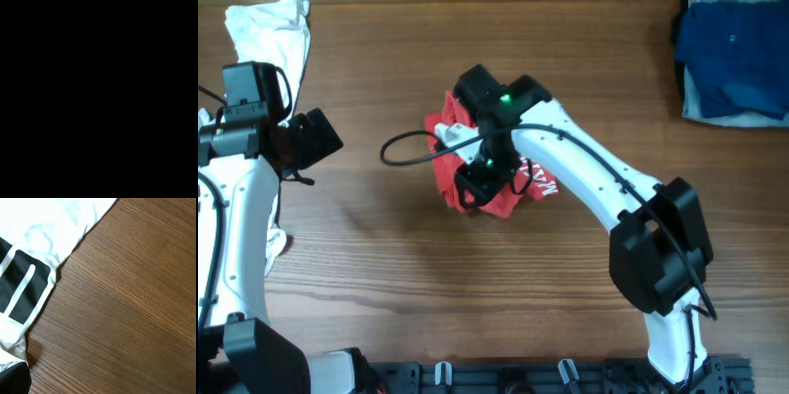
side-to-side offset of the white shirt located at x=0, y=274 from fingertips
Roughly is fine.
146 mm left
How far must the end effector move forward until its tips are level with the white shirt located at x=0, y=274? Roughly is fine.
147 mm
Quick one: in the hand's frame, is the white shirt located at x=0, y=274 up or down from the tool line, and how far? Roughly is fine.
4 mm up
